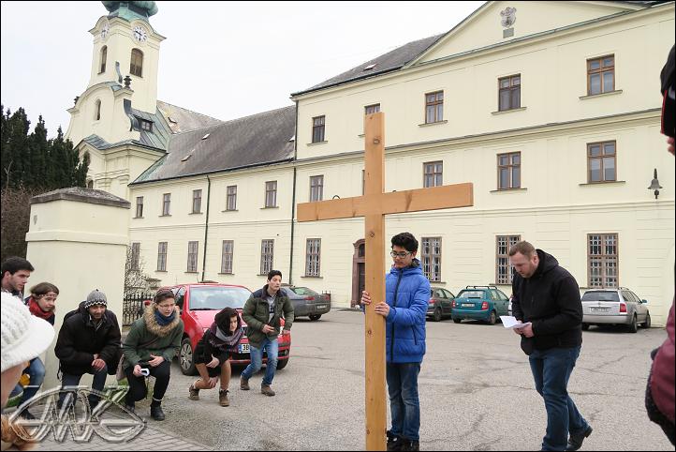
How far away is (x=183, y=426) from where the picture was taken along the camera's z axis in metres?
5.80

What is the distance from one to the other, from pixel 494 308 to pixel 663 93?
18630 millimetres

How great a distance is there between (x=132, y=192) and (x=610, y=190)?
31732 millimetres

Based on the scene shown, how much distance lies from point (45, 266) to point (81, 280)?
0.46 metres

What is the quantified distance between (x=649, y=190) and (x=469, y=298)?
732 centimetres

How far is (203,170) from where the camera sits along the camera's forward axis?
117 feet

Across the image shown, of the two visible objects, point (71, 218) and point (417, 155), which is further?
point (417, 155)

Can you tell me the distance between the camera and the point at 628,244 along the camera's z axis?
63.8ft

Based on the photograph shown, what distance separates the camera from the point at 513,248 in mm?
4746

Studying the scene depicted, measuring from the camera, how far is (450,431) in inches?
219

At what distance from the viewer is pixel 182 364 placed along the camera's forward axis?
917cm

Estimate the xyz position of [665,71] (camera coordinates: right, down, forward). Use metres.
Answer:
(1.23, -0.58, 2.06)

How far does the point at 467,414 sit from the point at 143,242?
3554cm

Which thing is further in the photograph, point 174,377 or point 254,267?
point 254,267

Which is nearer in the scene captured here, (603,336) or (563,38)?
(603,336)

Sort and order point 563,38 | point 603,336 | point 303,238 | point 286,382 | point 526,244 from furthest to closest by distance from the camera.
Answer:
1. point 303,238
2. point 563,38
3. point 603,336
4. point 286,382
5. point 526,244

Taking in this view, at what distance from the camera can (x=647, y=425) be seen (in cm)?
584

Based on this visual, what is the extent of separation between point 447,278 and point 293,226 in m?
9.42

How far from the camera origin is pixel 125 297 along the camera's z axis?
15.1 m

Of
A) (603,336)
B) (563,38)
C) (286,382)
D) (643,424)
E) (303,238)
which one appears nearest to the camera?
(643,424)

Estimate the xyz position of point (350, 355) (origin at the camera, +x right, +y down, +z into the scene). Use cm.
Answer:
(26, 267, 1122)

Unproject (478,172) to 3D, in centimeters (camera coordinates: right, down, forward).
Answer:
(602, -230, 2333)

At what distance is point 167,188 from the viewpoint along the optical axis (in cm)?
3725
